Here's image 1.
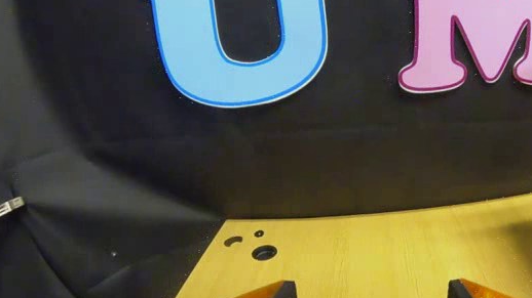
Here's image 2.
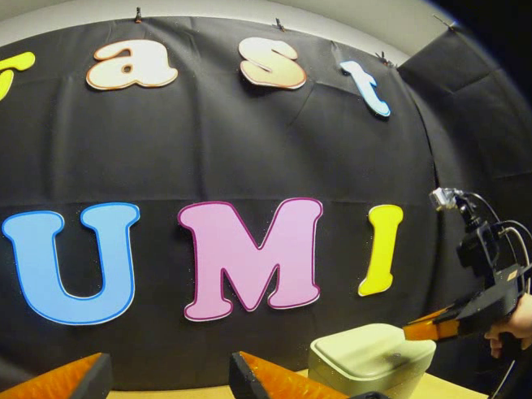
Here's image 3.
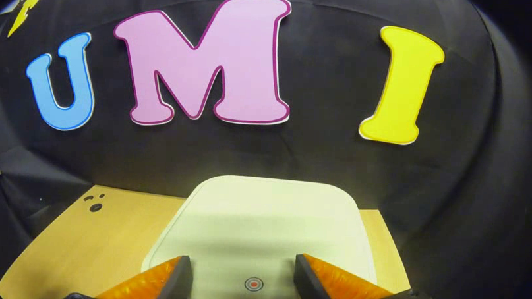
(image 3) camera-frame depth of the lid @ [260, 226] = 19.3 cm
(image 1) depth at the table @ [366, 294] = 46.1 cm
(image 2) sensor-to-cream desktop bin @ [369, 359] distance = 33.0 cm
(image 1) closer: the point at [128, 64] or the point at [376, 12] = the point at [376, 12]
